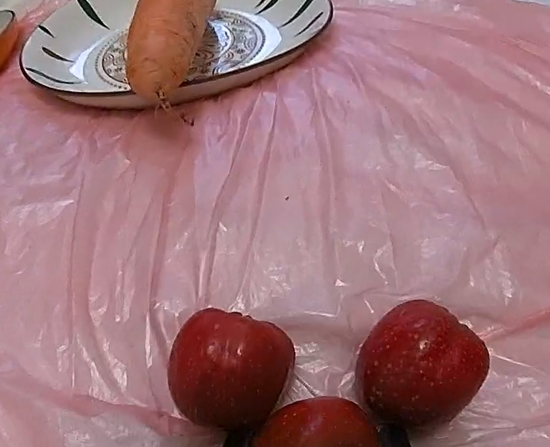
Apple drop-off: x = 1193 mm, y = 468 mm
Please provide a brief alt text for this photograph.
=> Red apples and a carrot on a plate over pink plastic
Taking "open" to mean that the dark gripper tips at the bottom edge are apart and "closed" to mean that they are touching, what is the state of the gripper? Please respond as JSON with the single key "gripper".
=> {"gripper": "open"}
I want to know how far the patterned plate located at (267, 34) is from the carrot located at (170, 24). In inches, please.
=> Approx. 3.1 inches
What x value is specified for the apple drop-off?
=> 1193 mm
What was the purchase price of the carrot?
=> The price of the carrot cannot be determined from the photograph.
Need to know if the carrot located at (170, 24) is further from the camera than the patterned plate located at (267, 34). Answer yes or no.
=> No
Compared with the spot at pixel (349, 52), is the spot at pixel (353, 236) farther from the camera? Answer yes or no.
=> No
